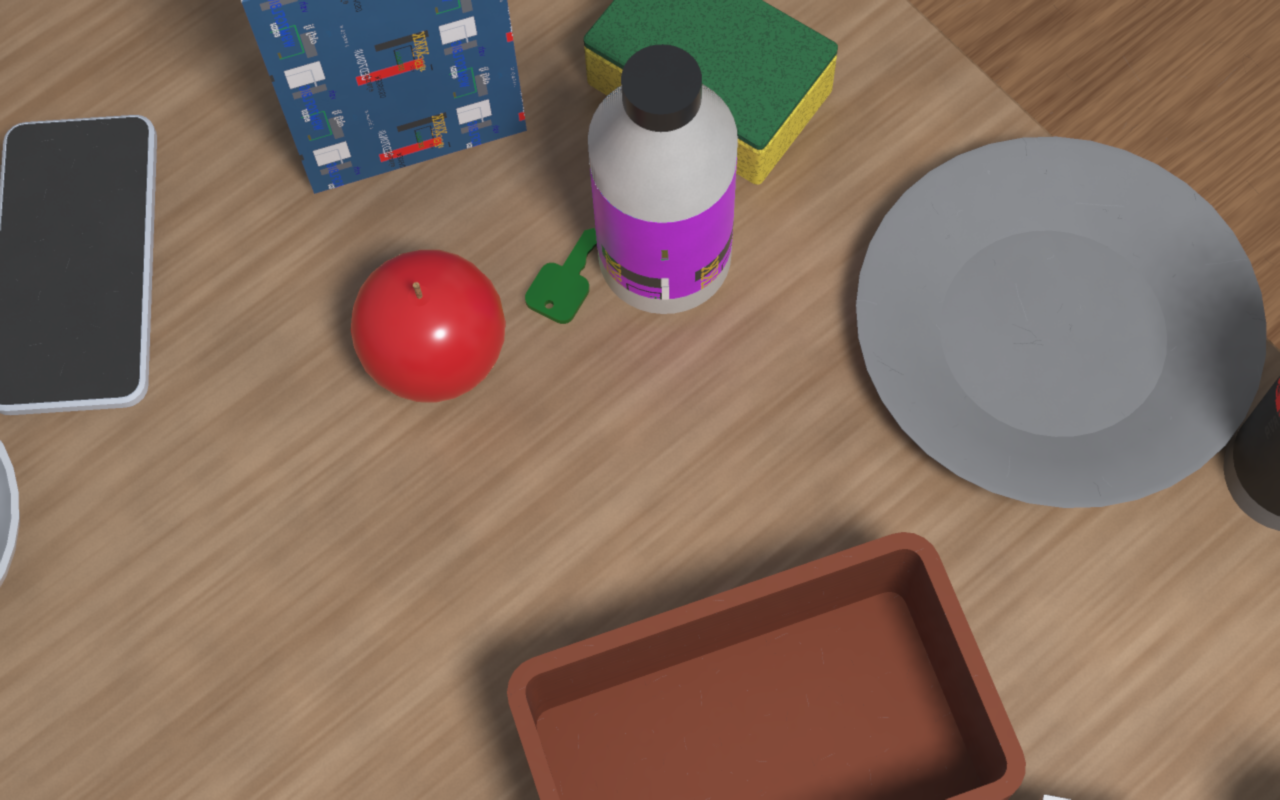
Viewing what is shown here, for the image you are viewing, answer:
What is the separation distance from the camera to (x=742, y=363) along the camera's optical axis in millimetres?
817

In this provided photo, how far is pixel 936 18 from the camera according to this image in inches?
66.07

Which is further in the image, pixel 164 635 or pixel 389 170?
pixel 389 170

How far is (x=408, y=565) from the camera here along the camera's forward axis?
78.7 cm

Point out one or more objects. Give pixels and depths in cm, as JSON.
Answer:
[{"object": "phone", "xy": [76, 263], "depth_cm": 83.3}, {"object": "plate", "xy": [1061, 322], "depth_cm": 81.7}]

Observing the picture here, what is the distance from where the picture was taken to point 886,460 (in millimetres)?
800

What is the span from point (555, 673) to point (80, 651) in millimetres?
206

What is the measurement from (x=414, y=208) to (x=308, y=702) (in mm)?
225

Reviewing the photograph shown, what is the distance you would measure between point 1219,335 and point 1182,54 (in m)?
0.93

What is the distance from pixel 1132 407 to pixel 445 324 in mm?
290

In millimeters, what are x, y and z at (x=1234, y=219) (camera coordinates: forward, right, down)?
(1598, 499, -151)

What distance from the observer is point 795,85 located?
825mm

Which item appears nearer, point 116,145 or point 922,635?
point 922,635

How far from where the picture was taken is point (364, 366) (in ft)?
2.58

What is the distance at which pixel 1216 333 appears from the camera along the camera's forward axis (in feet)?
2.64

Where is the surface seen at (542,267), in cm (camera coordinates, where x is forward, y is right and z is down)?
(83.2, -4.3, -5.8)

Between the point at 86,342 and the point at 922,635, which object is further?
the point at 86,342

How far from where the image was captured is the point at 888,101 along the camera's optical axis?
86.4 centimetres
